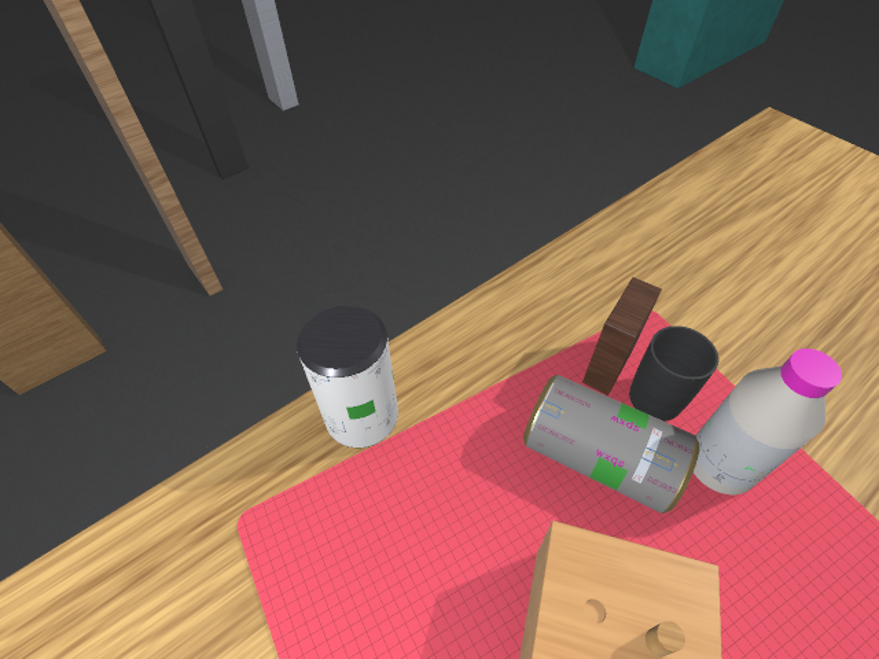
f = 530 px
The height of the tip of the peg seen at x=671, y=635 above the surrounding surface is 2.2 cm.
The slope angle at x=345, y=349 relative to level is 0 deg.
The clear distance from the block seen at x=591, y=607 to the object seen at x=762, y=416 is 9.3 cm.
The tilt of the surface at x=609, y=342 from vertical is 0 deg.
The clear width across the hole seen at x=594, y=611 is 1.3 cm.
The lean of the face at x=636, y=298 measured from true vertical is 90 deg.
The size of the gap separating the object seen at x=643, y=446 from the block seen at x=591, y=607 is 4.6 cm.
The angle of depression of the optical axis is 52 deg.
